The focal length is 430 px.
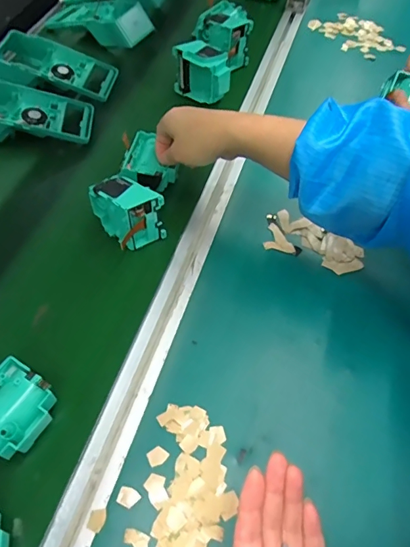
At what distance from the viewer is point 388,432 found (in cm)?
41.0

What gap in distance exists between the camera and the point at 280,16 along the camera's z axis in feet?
2.709

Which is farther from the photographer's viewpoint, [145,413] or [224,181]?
[224,181]

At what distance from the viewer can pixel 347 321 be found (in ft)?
1.564

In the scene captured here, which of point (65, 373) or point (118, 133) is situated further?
point (118, 133)

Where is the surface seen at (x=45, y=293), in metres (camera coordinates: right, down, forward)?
(-0.178, 0.022, 0.482)

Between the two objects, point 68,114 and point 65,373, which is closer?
point 65,373

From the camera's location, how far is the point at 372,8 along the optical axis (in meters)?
1.055

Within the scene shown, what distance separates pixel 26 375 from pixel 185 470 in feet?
0.537

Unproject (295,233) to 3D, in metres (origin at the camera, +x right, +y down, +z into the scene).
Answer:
(0.111, -0.049, 0.531)

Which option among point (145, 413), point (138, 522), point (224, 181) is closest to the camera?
point (138, 522)

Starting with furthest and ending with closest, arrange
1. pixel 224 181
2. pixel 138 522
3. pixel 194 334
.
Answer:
pixel 224 181 > pixel 194 334 > pixel 138 522

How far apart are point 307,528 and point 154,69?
660 mm

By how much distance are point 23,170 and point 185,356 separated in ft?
1.182

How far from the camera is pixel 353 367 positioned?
1.462 ft

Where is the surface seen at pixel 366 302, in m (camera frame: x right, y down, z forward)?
(0.182, 0.032, 0.489)

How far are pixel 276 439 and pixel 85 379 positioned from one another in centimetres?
19.6

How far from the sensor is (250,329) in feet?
1.514

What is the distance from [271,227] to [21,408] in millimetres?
338

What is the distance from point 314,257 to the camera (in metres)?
0.514

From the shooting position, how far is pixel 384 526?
0.366 m

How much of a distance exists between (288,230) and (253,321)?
133 mm

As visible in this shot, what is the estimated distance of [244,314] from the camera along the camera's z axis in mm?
472
